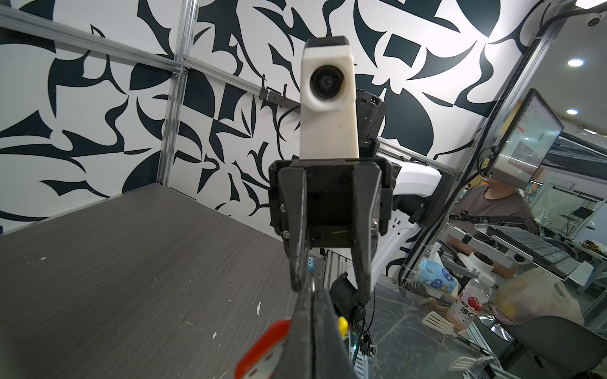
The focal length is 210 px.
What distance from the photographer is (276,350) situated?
11.9 cm

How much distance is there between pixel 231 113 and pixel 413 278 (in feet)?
2.896

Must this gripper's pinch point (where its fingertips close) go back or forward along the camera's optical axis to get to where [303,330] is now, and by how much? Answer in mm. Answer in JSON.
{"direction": "back", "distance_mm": 26}

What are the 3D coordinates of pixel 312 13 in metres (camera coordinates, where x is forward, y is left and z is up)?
(0.659, -0.004, 0.488)

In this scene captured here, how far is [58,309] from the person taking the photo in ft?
1.242

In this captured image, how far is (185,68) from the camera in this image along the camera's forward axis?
0.754 metres

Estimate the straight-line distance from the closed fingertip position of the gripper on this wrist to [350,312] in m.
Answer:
0.462

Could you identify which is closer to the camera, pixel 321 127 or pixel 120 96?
pixel 321 127

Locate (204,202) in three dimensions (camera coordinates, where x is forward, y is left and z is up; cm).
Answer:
(88.8, 44.9, -8.4)

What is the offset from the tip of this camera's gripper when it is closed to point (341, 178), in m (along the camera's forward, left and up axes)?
(0.066, -0.023, 0.053)

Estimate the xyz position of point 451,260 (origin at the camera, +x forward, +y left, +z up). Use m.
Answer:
(1.185, -0.781, -0.416)

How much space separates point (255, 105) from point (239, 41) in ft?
0.650

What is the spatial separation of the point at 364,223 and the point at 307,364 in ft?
0.252

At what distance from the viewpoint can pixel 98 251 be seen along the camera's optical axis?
0.499 m

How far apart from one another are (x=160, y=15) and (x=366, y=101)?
760 mm

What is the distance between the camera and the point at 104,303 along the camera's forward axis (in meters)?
0.411

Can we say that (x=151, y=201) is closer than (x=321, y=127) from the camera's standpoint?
No

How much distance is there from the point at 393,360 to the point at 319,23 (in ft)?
2.974

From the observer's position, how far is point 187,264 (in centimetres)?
55.7

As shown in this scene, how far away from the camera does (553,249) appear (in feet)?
1.828

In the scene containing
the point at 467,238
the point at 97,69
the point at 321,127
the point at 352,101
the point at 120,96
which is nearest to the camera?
the point at 352,101

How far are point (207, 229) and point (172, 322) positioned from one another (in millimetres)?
304

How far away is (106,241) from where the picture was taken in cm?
53.0

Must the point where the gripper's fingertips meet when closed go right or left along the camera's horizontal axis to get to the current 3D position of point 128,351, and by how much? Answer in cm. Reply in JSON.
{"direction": "left", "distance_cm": 31.4}

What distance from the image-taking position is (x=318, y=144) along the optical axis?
0.173 meters

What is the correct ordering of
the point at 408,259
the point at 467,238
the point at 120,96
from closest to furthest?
the point at 120,96 → the point at 467,238 → the point at 408,259
